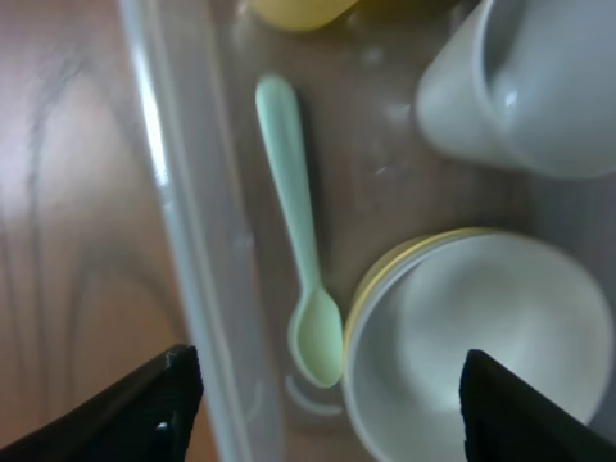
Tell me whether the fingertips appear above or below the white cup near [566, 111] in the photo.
below
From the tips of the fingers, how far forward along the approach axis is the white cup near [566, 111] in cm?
9.8 cm
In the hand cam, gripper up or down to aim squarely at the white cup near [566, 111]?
up
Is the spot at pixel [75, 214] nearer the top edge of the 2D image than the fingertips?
yes
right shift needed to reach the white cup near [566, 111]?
yes
